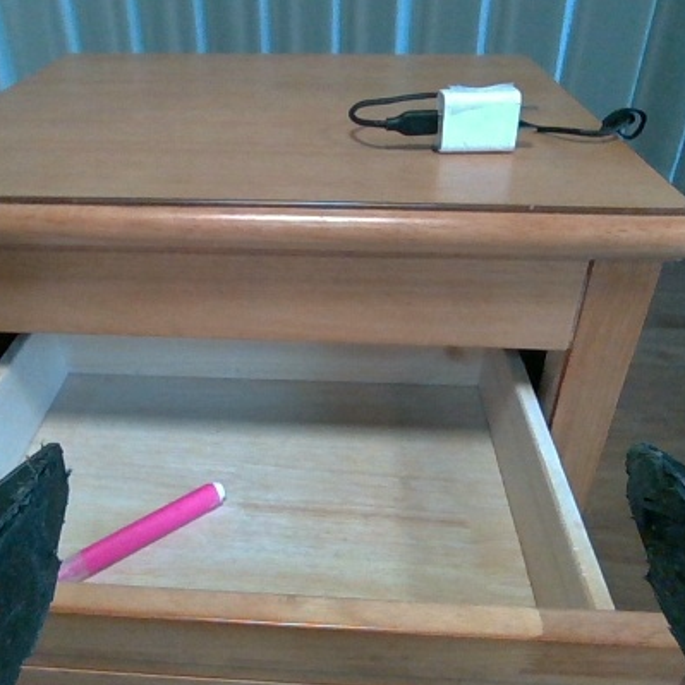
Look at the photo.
For a grab at the centre of this view, which way would the grab be too far relative to the pink marker seen at (x=141, y=531), left or right?
Right.
Picture this frame reflected across its horizontal center line. On which side of the pink marker seen at (x=141, y=531), left or right, does the wooden chest seen at (x=244, y=127) land?
Right.
If the robot must leave behind whichever item appears nearer the bottom of the photo, which of the wooden chest seen at (x=244, y=127) or the pink marker seen at (x=141, y=531) does it take?
The wooden chest.
